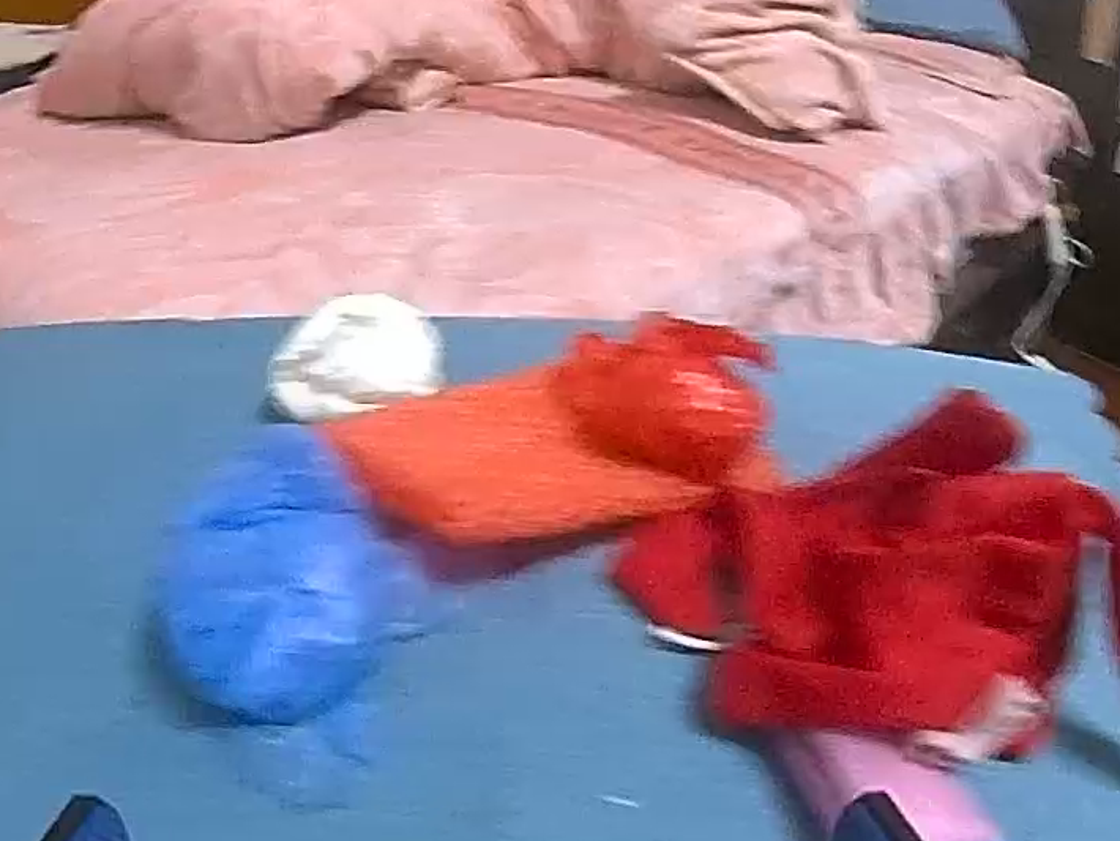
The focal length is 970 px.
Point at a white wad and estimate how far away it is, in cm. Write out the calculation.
Position in the image: (355, 355)
Opposite edges: (268, 375), (438, 333)
Apparent size = √((438 - 268)² + (375 - 333)²) = 175 px
Physical size ≈ 6.8 cm
Depth = focal length · physical size / apparent size = 970 · 6.8 / 175 = 37.7 cm
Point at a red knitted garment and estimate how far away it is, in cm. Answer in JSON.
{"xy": [909, 597], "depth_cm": 23.3}
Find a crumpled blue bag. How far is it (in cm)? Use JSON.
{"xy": [275, 571], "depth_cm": 25.0}
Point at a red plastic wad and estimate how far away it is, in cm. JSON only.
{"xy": [675, 396], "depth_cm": 30.2}
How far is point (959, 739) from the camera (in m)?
0.214
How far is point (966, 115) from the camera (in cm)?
124.8
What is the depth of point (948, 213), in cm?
110.8
